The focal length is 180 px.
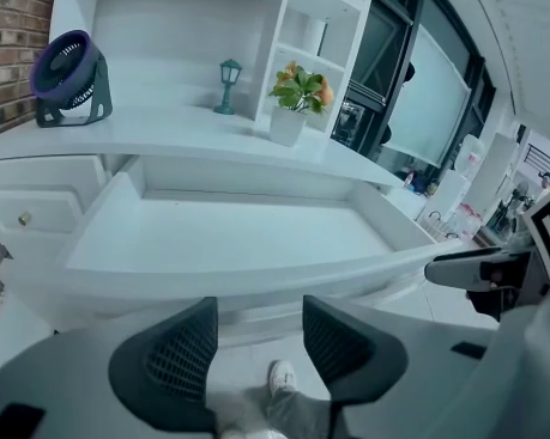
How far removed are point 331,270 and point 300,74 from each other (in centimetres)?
30.4

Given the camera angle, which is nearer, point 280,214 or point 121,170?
point 121,170

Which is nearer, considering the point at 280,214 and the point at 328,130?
the point at 280,214

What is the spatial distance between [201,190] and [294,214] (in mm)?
206

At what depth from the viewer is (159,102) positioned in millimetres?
581

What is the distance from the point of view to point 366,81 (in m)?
1.233

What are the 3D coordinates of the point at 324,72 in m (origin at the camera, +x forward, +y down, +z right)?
(0.566, -0.559, 0.199)

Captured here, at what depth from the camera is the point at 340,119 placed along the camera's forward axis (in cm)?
138.6

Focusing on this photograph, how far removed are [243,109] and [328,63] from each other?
0.382m

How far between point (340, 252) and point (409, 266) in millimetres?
169

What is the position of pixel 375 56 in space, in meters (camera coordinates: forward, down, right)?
(1.099, -1.344, 0.879)

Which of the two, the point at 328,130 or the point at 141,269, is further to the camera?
the point at 328,130

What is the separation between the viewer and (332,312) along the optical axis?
7.4 cm

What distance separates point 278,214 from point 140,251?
0.260m

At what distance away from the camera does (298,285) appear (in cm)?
11.5

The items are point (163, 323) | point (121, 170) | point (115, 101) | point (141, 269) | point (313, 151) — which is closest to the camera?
point (163, 323)

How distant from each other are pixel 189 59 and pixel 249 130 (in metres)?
0.574

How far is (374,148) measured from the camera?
1478 mm

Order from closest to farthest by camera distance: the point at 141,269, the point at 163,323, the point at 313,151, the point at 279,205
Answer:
1. the point at 163,323
2. the point at 141,269
3. the point at 313,151
4. the point at 279,205

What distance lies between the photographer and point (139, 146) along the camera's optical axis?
0.191 m

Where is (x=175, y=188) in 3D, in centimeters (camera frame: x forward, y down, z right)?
(34.2, -6.4, -20.6)

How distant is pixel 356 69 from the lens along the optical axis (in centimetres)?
114.1

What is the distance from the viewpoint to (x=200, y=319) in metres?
0.072
